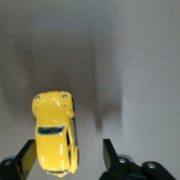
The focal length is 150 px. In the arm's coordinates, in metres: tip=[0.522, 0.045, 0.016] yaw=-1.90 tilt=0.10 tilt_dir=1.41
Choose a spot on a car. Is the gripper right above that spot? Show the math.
Car: at (55, 131)
Spot straight below the gripper: (69, 143)
Gap right in the picture ≈ -0.011 m
Gap up in the picture ≈ 0.022 m
Picture right, in the arm's axes = (cos(yaw), sin(yaw)) = (cos(-1.90), sin(-1.90)) = (-0.323, -0.946)
Picture up, in the arm's axes = (-sin(yaw), cos(yaw)) = (0.946, -0.323)
Move = gap right * picture right + gap up * picture up = -0.011 * (-0.323, -0.946) + 0.022 * (0.946, -0.323) = (0.024, 0.003) m
New position = tip + move = (0.522, 0.045) + (0.024, 0.003) = (0.546, 0.048) m
Distance to move = sqrt(0.024^2 + 0.003^2) = 0.024 m
Lined up (within 0.02 m)? 0.024 >= 0.02, so no
